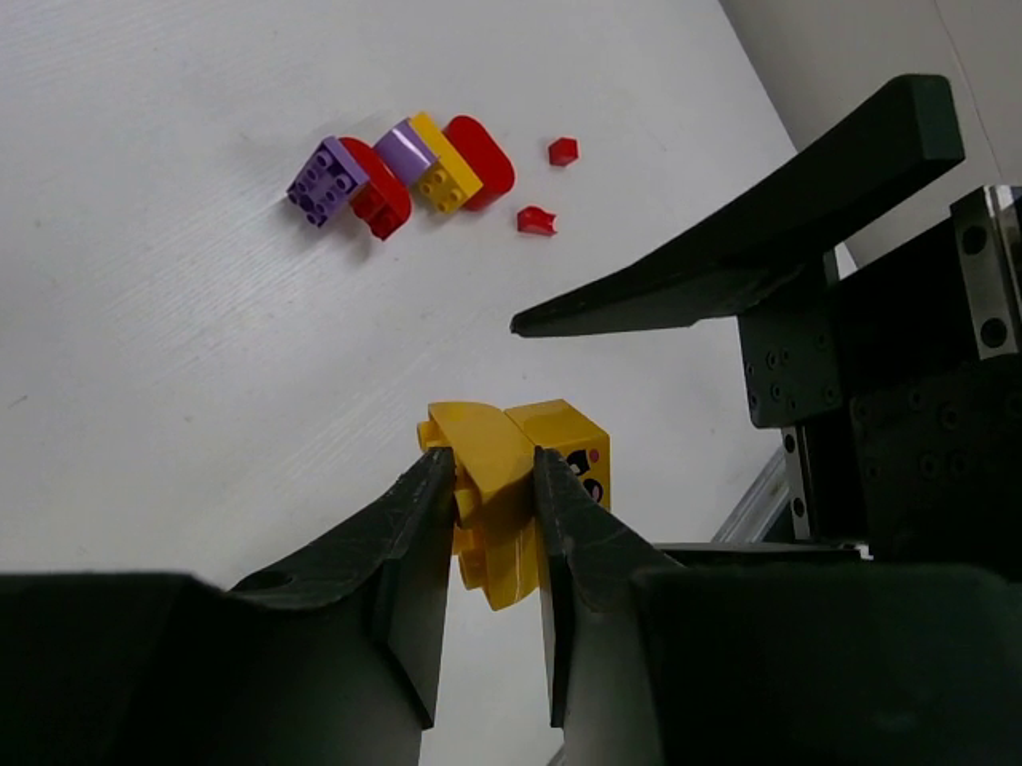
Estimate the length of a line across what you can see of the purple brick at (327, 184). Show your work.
Actual size ≈ 3.0 cm
Edge pixels: (307, 164), (345, 202)
Apparent size = √((345 - 307)² + (202 - 164)²) = 54 px
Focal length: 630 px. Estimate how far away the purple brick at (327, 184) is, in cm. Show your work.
Distance = focal length · actual size / apparent size = 630 · 3.0 / 54 = 35.0 cm
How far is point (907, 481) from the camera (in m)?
0.14
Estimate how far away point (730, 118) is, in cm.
64.2
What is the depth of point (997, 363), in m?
0.12
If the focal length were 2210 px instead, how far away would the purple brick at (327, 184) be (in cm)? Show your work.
Distance = focal length · actual size / apparent size = 2210 · 3.0 / 54 = 122.8 cm
